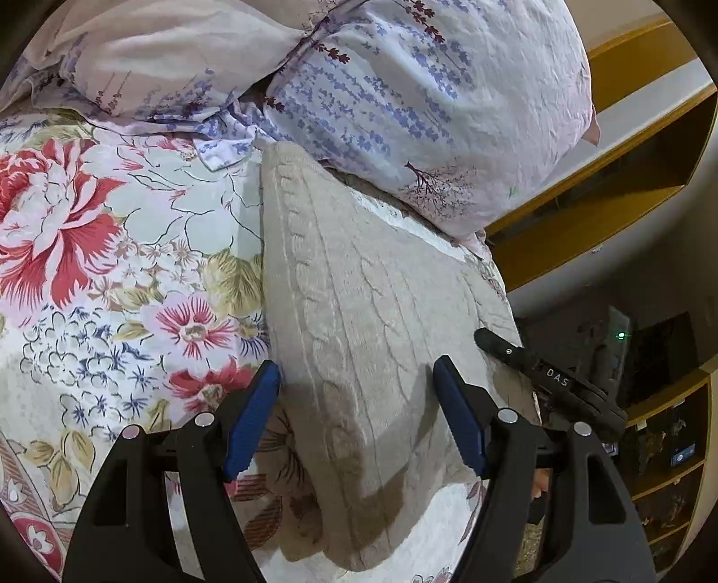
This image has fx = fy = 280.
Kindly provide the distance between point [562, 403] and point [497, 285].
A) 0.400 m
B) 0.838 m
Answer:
A
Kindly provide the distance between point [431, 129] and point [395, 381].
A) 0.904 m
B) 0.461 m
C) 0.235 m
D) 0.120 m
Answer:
C
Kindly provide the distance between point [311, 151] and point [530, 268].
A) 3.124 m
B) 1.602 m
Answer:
B
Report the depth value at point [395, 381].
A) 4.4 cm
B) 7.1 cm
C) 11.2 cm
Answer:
C
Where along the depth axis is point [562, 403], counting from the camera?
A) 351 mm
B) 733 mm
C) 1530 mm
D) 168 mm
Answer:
D
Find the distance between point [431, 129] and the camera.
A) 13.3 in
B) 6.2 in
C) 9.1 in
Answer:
C
